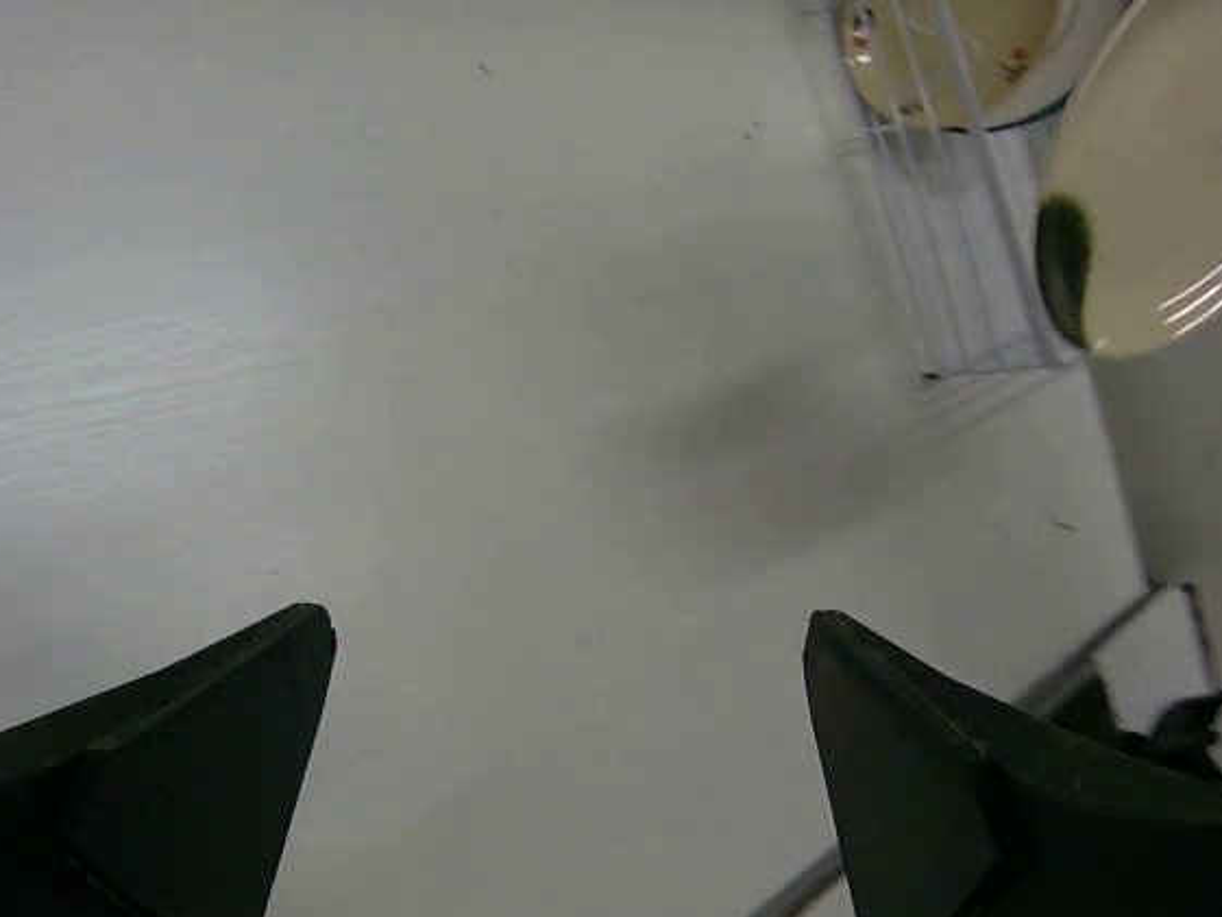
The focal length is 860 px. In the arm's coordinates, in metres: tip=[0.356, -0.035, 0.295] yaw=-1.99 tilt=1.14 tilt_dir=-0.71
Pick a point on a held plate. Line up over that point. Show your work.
Held plate: at (1166, 194)
Where the gripper would land: (259, 657)
Offset right in the picture ~ 0.283 m
Offset up in the picture ~ 0.181 m
Picture right, in the arm's axes = (cos(yaw), sin(yaw)) = (cos(-1.99), sin(-1.99)) = (-0.407, -0.913)
Picture up, in the arm's axes = (-sin(yaw), cos(yaw)) = (0.913, -0.407)
Move = offset right * picture right + offset up * picture up = 0.283 * (-0.407, -0.913) + 0.181 * (0.913, -0.407) = (0.050, -0.332) m
Goal = tip + move = (0.356, -0.035) + (0.050, -0.332) = (0.406, -0.367) m
Distance to move = sqrt(0.050**2 + (-0.332)**2) = 0.336 m
Lined up before the move (within 0.02 m)? 0.336 >= 0.02, so no
